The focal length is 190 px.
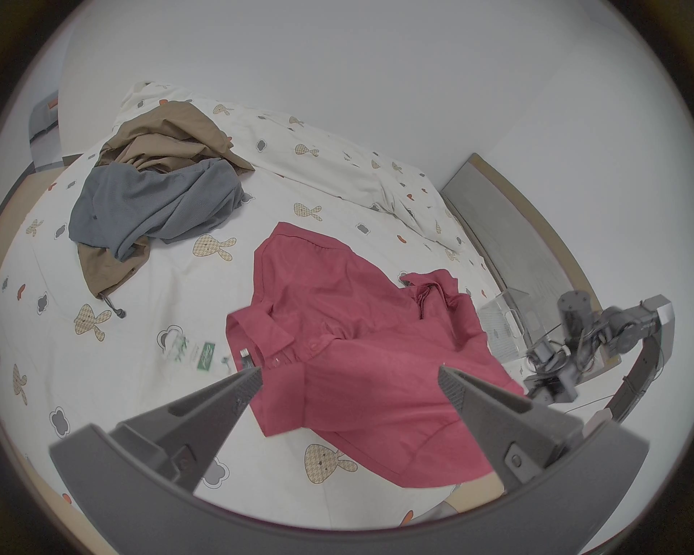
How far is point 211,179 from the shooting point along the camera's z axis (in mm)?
273

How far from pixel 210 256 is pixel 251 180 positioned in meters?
0.291

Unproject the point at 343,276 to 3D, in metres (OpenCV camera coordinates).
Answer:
(-0.005, -0.003, 0.331)

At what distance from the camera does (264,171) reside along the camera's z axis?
506mm

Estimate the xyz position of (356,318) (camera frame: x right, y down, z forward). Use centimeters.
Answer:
(1.6, 7.1, 32.4)

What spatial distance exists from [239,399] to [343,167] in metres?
0.667

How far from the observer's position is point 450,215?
83.2 centimetres

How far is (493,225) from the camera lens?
0.917 m

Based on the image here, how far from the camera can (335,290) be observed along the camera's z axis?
319 millimetres

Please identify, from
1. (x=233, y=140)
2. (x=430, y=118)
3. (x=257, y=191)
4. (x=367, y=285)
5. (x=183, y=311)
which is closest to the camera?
(x=183, y=311)

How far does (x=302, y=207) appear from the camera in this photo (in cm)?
48.3

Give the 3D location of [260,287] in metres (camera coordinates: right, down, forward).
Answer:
(-0.143, 0.014, 0.292)

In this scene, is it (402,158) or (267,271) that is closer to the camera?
(267,271)

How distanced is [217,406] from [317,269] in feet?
0.879

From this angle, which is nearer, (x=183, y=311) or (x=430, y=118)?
(x=183, y=311)

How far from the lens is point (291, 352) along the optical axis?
246 mm

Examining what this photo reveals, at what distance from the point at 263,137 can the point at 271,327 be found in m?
0.645

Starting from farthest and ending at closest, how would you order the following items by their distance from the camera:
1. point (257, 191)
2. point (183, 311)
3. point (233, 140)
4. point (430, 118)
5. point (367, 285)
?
point (430, 118), point (233, 140), point (257, 191), point (367, 285), point (183, 311)

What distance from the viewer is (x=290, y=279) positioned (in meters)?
0.288

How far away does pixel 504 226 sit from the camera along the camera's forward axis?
854 mm

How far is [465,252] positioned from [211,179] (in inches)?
40.46
